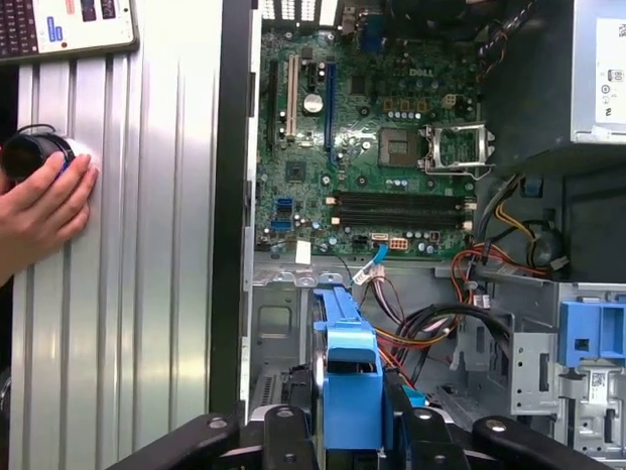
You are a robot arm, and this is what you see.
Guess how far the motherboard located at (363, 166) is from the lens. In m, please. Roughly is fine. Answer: Roughly 0.45 metres.
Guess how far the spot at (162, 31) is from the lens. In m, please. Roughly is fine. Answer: Roughly 0.45 metres.
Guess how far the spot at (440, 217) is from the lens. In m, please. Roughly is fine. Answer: Roughly 0.44 metres.
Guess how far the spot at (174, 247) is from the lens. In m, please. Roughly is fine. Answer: Roughly 0.45 metres.
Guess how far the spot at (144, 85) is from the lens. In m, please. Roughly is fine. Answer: Roughly 0.45 metres.
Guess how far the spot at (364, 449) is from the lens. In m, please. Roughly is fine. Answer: Roughly 0.14 metres.
